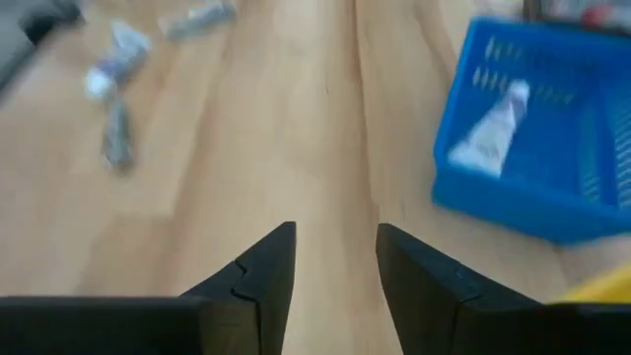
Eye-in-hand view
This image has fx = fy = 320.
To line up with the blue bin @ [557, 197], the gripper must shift right.
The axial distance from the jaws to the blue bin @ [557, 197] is 0.05 m.
